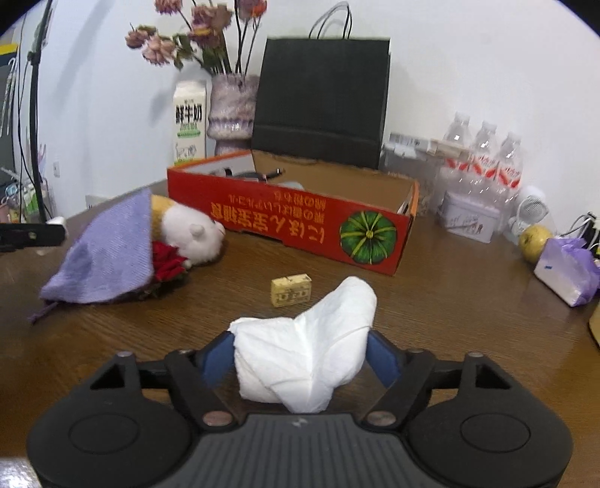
(1) Someone says the small yellow block @ (290, 290) is nearer to the camera than the apple. Are they right?
Solution: yes
(2) If I add a logo on one half, which half makes it overlap the part of the purple cloth @ (107, 263), right or left?
Solution: left
(3) To slide the apple toward the centre of the photo, which side of it should you push on, left or right?
Solution: right
(4) If the small yellow block @ (290, 290) were moved halfway toward the apple, would it then be right of the apple in the camera's view?
Solution: no
(5) After exchanging the positions of the apple and the small yellow block @ (290, 290), would the camera see the small yellow block @ (290, 290) as the more distant of the two?
Solution: yes
(6) Someone sees this photo reflected in a mirror. Which half, right or left, should they look at to find the part of the purple cloth @ (107, 263)?
Solution: right
